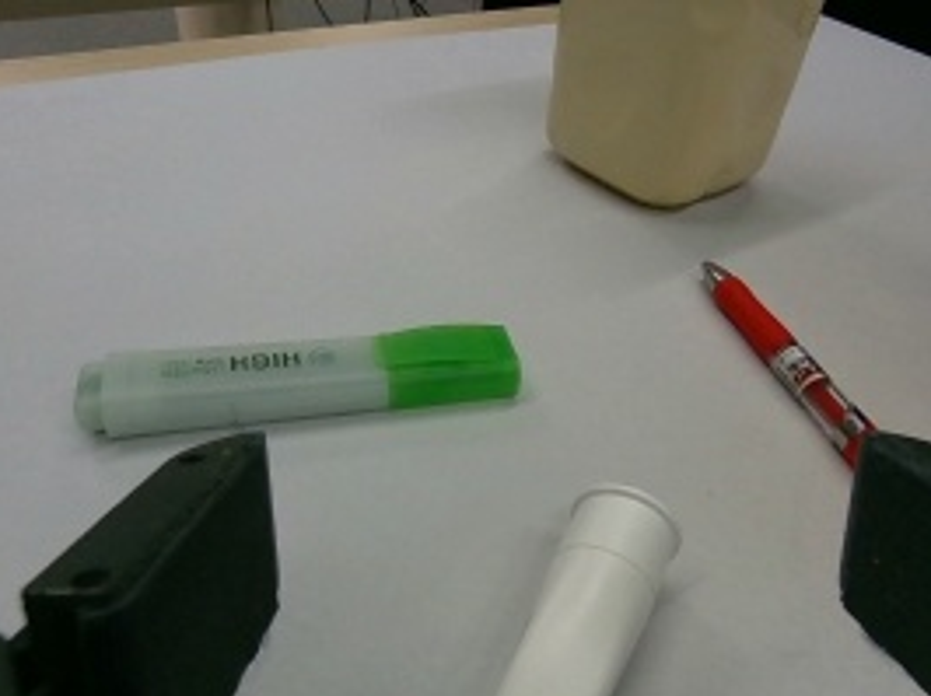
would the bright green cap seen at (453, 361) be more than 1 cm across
yes
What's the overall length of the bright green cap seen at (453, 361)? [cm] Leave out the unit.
3.8
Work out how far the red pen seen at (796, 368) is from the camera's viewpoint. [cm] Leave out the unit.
24.2
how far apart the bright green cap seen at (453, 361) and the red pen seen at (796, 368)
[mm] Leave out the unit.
110
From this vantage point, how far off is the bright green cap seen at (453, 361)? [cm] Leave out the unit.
22.2
